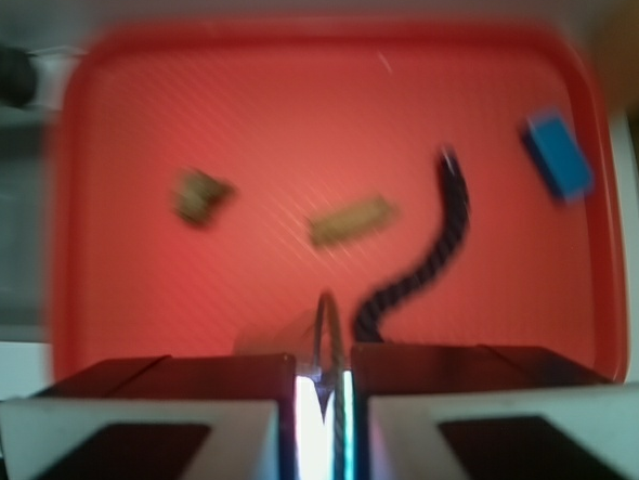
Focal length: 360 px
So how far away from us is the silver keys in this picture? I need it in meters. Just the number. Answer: no silver keys visible
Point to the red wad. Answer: not in frame
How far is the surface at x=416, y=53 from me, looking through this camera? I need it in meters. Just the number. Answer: 0.278
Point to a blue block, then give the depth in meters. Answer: x=557, y=158, 0.262 m
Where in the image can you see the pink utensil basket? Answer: can't see any pink utensil basket
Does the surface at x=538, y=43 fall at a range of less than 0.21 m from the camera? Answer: nope
